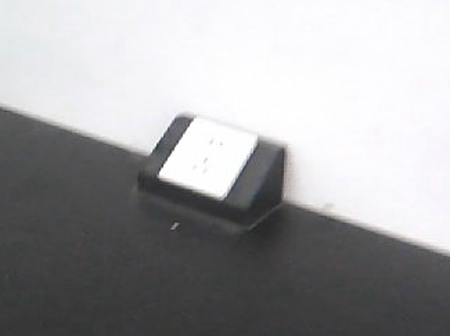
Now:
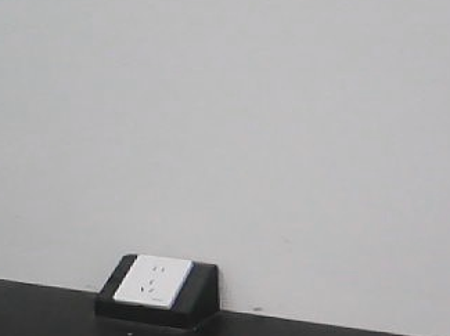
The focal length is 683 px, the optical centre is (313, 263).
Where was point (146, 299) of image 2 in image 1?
[197, 182]
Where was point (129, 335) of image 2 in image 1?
[174, 225]
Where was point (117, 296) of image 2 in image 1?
[163, 173]
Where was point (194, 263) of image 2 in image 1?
[259, 140]
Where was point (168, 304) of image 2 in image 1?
[222, 194]
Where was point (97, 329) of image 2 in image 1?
[138, 212]
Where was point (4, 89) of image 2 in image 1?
out of view
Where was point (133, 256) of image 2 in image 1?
[188, 119]
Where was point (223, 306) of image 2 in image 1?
[288, 197]
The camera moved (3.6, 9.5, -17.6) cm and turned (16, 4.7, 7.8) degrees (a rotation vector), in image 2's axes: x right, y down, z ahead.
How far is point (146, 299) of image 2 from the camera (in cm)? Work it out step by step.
Same point in image 1: (197, 182)
Lens distortion: small
Without the rotation = (197, 182) rotated by (-16, -4.7, -7.8) degrees = (140, 395)
Disparity in y = 395 - 299 = 96 px
Pixels from centre = 395 - 263 = 132 px
Depth = (focal length · move down - pixels from centre · move ahead) / disparity = (683 · 9.5 - 132 · (-17.6)) / 96 = (6488.5 - (-2323.2)) / 96 = 8811.7 / 96 = 91.8 cm
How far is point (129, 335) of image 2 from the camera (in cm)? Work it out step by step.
Same point in image 1: (174, 225)
Lens distortion: small
Without the rotation = (174, 225) rotated by (-16, -4.7, -7.8) degrees = (119, 444)
Disparity in y = 444 - 335 = 109 px
Pixels from centre = 444 - 263 = 181 px
Depth = (focal length · move down - pixels from centre · move ahead) / disparity = (683 · 9.5 - 181 · (-17.6)) / 109 = (6488.5 - (-3185.6)) / 109 = 9674.1 / 109 = 88.8 cm
